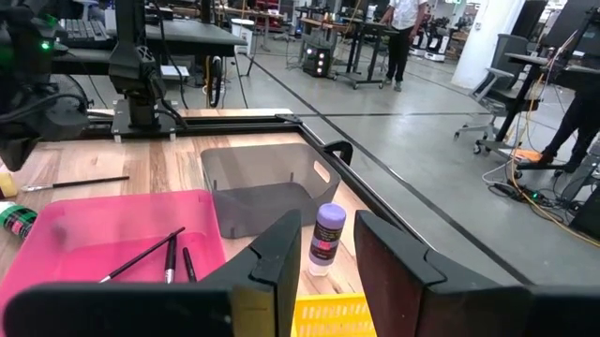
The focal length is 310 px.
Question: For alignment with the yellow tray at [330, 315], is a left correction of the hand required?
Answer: No

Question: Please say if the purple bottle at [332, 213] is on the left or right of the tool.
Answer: right

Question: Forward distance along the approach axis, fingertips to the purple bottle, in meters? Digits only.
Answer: 0.221

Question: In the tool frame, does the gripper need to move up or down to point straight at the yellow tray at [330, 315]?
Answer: down

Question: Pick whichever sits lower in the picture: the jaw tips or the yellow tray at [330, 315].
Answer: The yellow tray at [330, 315]

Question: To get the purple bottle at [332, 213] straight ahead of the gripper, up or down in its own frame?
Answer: down

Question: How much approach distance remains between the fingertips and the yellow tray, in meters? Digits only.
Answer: 0.143

